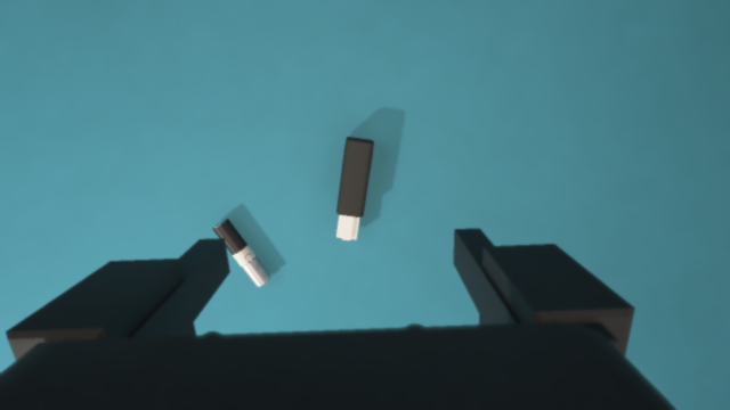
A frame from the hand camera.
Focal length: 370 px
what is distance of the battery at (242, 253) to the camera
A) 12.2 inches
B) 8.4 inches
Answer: B)
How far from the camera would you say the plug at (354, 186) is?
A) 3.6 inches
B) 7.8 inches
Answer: B)
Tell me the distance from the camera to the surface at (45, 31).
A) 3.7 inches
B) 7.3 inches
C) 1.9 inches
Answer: B)
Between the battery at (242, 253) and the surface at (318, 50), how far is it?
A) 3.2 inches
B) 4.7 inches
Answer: B)
